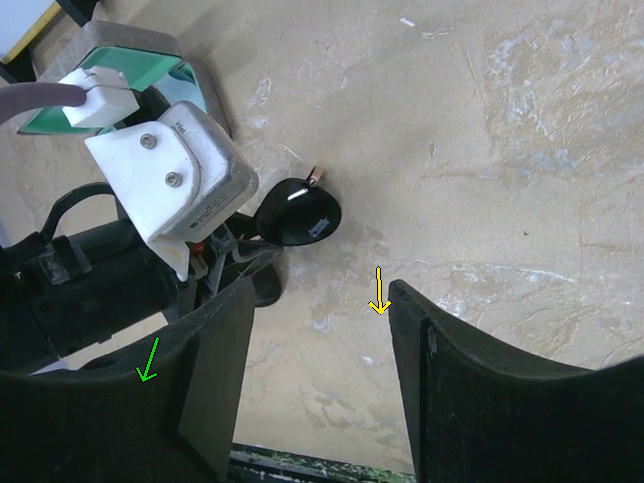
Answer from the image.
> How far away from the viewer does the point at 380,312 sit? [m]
around 0.294 m
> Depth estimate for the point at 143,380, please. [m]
around 0.061 m
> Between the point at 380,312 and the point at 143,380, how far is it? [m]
around 0.245 m
